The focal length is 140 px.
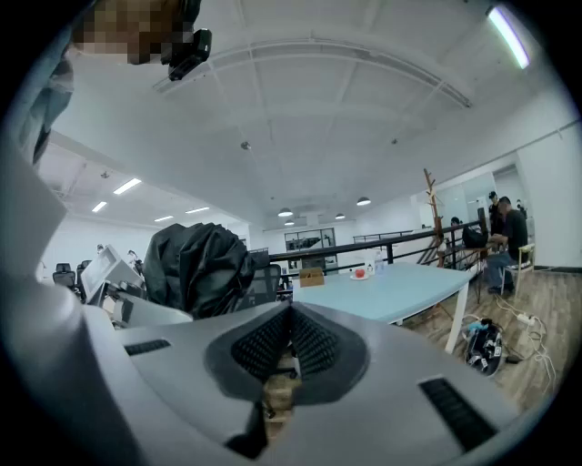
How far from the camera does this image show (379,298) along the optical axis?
2.086 feet

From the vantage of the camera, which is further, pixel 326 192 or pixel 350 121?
pixel 326 192

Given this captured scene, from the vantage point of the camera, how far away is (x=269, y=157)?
3.341 meters

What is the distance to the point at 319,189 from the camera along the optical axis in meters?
5.446

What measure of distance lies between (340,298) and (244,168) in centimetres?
388.0

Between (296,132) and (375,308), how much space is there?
3.430 meters

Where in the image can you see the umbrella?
[196, 265]

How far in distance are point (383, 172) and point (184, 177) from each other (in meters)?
5.579

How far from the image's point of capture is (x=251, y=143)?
2.730m

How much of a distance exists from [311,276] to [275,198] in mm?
4773

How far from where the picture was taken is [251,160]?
327.1 centimetres

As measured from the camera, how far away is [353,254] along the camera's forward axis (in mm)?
6673

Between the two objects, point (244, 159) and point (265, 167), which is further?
point (265, 167)

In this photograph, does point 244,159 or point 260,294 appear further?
point 244,159

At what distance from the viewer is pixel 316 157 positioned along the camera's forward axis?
3.656 meters

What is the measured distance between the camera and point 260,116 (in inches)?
83.29

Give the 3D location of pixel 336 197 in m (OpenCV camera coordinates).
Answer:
(1.993, -1.684, 6.142)

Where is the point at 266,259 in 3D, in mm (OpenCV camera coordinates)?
(-236, 231, 1197)
